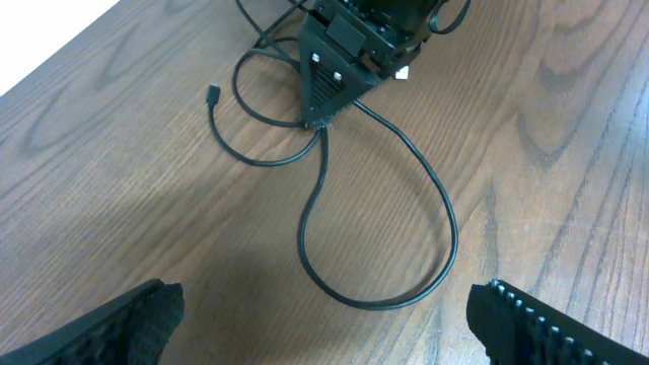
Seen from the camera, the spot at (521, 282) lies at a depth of 24.2 centimetres.
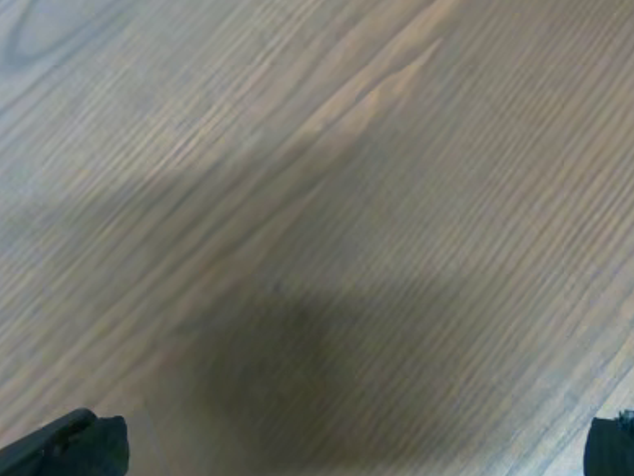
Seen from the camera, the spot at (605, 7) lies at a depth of 27.0 centimetres.
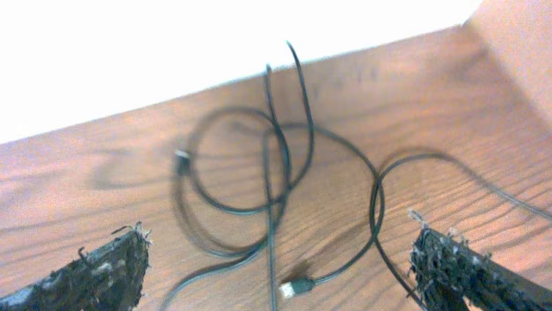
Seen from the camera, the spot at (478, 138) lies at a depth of 35.7 centimetres.
